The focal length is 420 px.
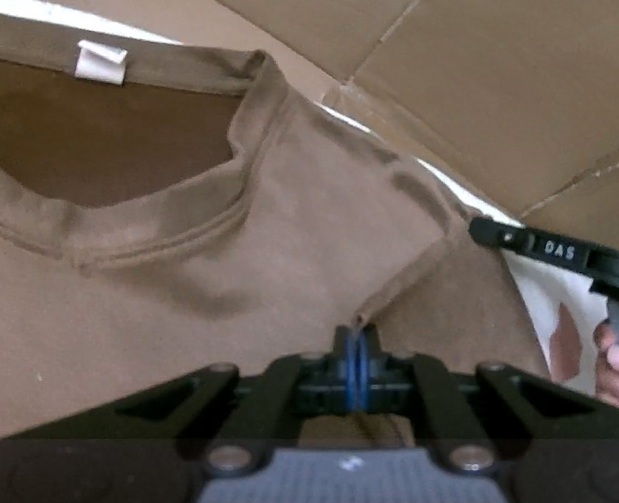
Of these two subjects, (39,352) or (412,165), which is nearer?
(39,352)

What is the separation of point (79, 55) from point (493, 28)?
25.1cm

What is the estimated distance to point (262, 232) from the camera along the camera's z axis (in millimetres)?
174

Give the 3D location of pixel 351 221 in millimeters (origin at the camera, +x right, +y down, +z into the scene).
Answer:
(21, -15, 205)

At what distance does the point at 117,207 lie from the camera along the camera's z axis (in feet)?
0.46

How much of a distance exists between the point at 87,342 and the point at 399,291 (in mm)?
142

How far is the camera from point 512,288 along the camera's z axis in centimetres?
25.8

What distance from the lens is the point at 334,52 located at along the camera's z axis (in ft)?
0.91

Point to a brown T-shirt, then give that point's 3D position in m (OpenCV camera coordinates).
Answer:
(132,291), at (-0.063, 0.014, 0.136)

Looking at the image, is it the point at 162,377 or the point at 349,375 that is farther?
the point at 162,377

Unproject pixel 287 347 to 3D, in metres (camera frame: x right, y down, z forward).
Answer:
(-0.009, 0.037, 0.159)

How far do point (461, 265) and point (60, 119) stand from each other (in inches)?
8.96

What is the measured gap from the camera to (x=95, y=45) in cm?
15.2

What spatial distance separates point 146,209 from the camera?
141 mm

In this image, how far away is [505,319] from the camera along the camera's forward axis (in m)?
0.24

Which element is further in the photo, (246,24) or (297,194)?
(246,24)

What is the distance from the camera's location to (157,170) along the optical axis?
15.9 centimetres

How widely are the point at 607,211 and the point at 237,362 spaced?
34.0 cm
